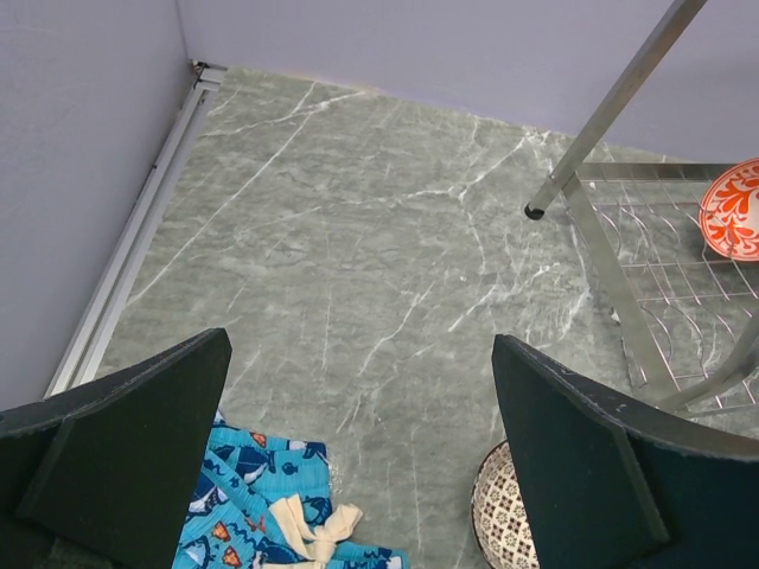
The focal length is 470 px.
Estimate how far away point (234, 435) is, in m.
0.374
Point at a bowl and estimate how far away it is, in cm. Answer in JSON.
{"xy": [728, 216], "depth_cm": 55.0}
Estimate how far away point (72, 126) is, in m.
0.389
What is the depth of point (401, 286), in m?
0.486
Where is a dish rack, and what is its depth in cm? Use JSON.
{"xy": [683, 301], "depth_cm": 53.7}
